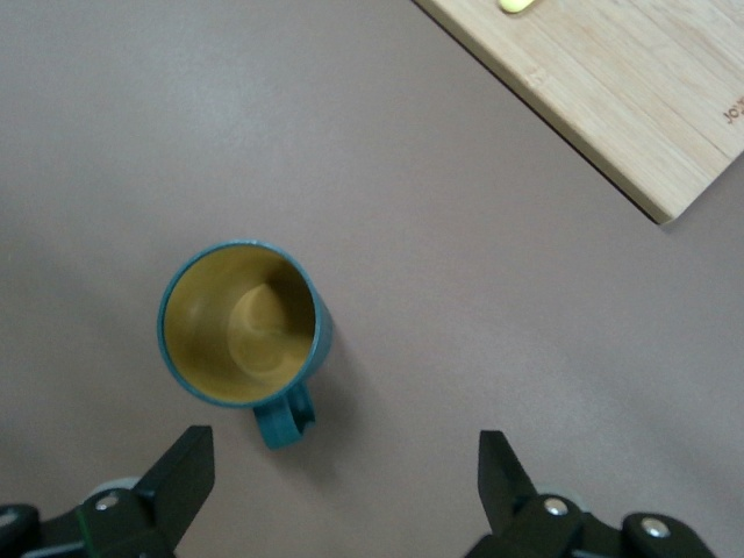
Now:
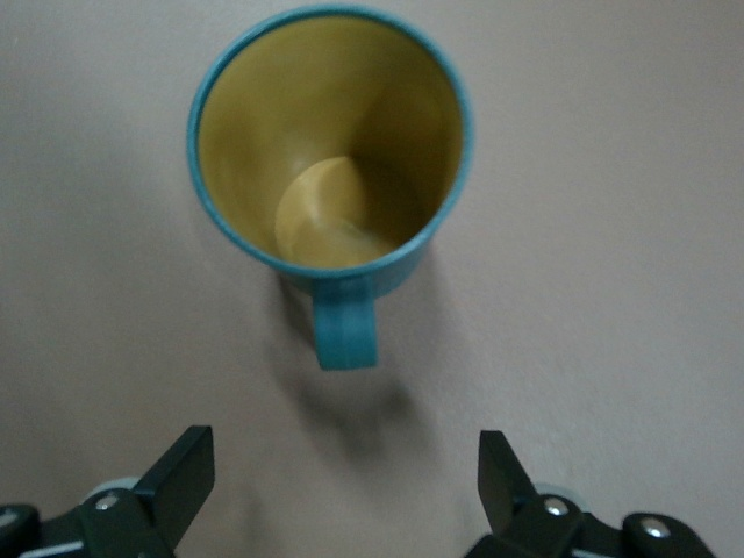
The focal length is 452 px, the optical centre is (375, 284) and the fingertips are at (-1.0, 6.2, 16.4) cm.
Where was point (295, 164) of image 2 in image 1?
[232, 297]
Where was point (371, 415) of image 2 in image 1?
[326, 459]
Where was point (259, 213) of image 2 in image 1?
[215, 355]
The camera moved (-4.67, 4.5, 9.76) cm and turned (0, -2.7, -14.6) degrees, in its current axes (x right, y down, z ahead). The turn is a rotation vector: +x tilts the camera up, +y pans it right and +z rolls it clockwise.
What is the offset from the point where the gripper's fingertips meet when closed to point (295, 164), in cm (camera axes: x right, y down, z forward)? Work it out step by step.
Same point in image 1: (232, 297)
Lens distortion: small
With the camera's turn undone = (232, 297) rotated by (0, 2.7, 14.6) degrees = (256, 264)
Disparity in y = 264 - 164 = 100 px
Pixels from centre = 264 - 284 = -20 px
Depth = (focal length * move down - pixels from centre * move ahead) / disparity = (452 * 4.5 - (-20) * 9.76) / 100 = (2034 - (-195.2)) / 100 = 2229.2 / 100 = 22.3 cm
Right of the camera = (x - centre x) * depth / focal length = (295 - 375) * 22.3 / 452 = -3.9 cm
Down from the camera = (y - centre y) * depth / focal length = (164 - 284) * 22.3 / 452 = -5.9 cm
Offset = (right, down, depth) - fingertips = (-3.9, -5.9, 22.3) - (-1.0, 6.2, 16.4) = (-2.9, -12.1, 5.9) cm
Between the fingers? no
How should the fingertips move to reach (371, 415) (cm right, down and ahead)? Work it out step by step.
Same point in image 1: (326, 459)
Lens distortion: small
With the camera's turn undone = (326, 459) rotated by (0, 2.7, 14.6) degrees = (305, 443)
Disparity in x = 305 - 371 = -66 px
Pixels from centre = 305 - 375 = -70 px
Depth = (focal length * move right - pixels from centre * move ahead) / disparity = (452 * (-4.67) - (-70) * 9.76) / (-66) = (-2110.84 - (-683.2)) / (-66) = -1427.64 / (-66) = 21.6 cm
Right of the camera = (x - centre x) * depth / focal length = (371 - 375) * 21.6 / 452 = -0.2 cm
Down from the camera = (y - centre y) * depth / focal length = (415 - 284) * 21.6 / 452 = 6.3 cm
Offset = (right, down, depth) - fingertips = (-0.2, 6.3, 21.6) - (-1.0, 6.2, 16.4) = (0.8, 0.1, 5.2) cm
Between the fingers? no
